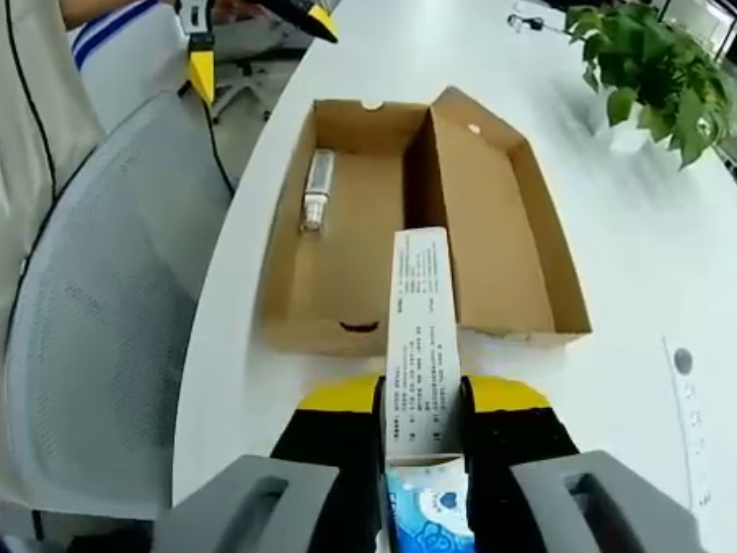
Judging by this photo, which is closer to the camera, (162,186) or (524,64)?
(162,186)

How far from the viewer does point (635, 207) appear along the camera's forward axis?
43.8cm

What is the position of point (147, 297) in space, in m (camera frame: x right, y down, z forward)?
(-0.247, 0.033, 0.326)

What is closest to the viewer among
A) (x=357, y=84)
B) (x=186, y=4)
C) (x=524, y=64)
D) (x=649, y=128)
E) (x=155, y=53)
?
(x=186, y=4)

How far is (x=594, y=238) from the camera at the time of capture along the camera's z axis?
1.327 ft

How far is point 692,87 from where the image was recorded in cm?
29.3

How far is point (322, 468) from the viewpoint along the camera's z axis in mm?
65

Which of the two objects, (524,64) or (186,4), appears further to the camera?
(524,64)

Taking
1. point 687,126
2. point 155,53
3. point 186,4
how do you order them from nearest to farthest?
point 186,4 < point 687,126 < point 155,53

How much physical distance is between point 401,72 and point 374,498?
0.710 meters

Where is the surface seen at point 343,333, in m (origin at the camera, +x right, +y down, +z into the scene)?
(-0.020, 0.044, 0.265)

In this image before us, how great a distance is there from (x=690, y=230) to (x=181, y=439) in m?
0.811

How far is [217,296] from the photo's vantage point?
1.167 feet

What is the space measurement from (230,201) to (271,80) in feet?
6.073

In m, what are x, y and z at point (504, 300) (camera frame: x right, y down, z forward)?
(0.122, 0.024, 0.294)

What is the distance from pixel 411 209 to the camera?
0.415 m

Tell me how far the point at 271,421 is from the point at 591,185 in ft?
1.825

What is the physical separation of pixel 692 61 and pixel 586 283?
1.384 feet

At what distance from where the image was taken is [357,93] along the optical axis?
0.555 meters

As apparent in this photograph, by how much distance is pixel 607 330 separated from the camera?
0.336 meters

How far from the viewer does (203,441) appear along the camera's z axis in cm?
27.9

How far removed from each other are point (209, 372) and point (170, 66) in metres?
2.160

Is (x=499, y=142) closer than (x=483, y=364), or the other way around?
(x=483, y=364)
